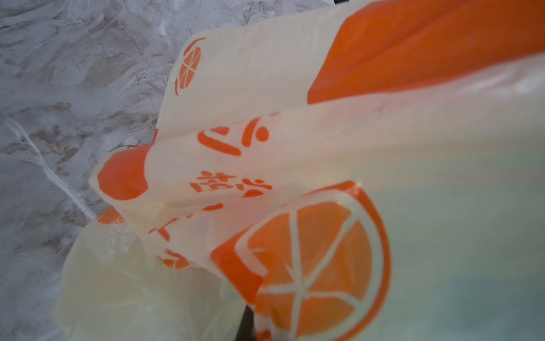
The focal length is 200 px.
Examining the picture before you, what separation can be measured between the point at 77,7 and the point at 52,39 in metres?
0.05

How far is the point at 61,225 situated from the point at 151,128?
11.5cm

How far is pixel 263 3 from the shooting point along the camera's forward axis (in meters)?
0.35

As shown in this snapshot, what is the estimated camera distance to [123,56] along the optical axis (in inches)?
9.41

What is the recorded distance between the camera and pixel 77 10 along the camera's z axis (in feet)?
0.77

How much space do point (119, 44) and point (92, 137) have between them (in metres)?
0.12

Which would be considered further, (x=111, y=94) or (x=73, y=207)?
(x=111, y=94)

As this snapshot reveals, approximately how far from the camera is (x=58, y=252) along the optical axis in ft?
0.55

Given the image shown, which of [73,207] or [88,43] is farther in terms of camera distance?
[88,43]

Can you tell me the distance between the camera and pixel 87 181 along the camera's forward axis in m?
0.19

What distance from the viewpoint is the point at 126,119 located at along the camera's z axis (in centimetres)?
21.9

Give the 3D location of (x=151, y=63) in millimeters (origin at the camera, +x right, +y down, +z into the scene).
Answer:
(-148, -122, 249)

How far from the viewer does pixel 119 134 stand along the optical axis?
0.696 feet

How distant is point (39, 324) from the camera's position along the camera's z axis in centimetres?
15.0

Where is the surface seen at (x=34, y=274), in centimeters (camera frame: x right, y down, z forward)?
(-19.5, 7.9, 15.8)

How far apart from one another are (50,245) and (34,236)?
0.55 inches

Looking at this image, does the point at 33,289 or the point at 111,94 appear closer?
the point at 33,289
